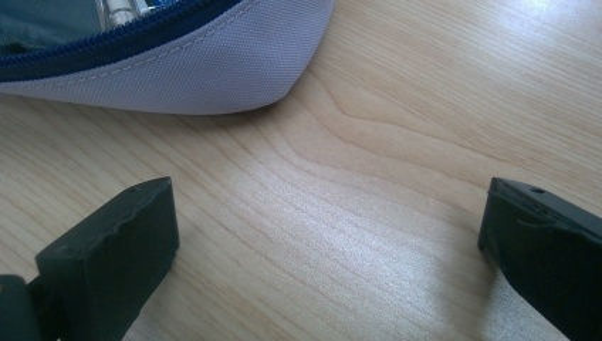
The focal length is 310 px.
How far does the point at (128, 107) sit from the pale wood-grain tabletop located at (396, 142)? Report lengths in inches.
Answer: ~3.6 in
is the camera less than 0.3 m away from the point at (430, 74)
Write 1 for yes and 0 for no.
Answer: 1
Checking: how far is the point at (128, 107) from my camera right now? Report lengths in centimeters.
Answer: 9.8 cm or so.
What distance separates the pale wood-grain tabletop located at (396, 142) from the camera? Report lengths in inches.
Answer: Around 4.4 in.
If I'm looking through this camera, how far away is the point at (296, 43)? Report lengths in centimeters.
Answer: About 10.4 cm.
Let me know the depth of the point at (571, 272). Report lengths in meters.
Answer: Somewhere near 0.060 m.
